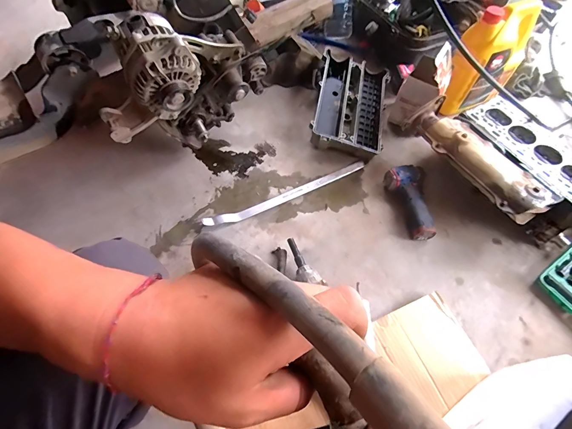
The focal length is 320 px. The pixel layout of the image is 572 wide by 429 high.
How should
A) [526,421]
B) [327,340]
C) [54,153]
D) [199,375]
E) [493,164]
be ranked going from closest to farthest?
[327,340]
[199,375]
[526,421]
[493,164]
[54,153]

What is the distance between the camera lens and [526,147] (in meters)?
0.80

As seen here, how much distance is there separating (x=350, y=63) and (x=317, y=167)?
38.6 cm

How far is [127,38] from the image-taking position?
1.820 feet

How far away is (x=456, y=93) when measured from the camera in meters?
0.97

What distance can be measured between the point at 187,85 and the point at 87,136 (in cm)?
48.7

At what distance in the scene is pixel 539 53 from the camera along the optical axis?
119.6cm

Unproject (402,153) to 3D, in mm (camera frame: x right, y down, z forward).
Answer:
(348, -181, 969)

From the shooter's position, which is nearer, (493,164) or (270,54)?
(493,164)

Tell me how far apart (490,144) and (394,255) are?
0.36m

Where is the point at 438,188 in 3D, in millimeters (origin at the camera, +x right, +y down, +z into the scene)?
(408, -69, 869)

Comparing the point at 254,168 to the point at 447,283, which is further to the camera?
the point at 254,168

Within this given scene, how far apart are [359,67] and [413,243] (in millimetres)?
594

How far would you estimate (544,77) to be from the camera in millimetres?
1087

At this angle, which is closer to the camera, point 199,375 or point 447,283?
point 199,375

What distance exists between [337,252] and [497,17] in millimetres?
701

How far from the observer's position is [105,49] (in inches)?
26.51

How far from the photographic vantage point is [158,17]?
0.58 metres

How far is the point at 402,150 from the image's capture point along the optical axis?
0.97 m

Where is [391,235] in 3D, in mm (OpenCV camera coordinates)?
(262, 53, 805)

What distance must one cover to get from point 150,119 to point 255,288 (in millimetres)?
626

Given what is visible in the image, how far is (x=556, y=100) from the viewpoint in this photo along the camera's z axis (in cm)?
106.8

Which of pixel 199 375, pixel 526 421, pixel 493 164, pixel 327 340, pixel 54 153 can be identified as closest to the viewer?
pixel 327 340
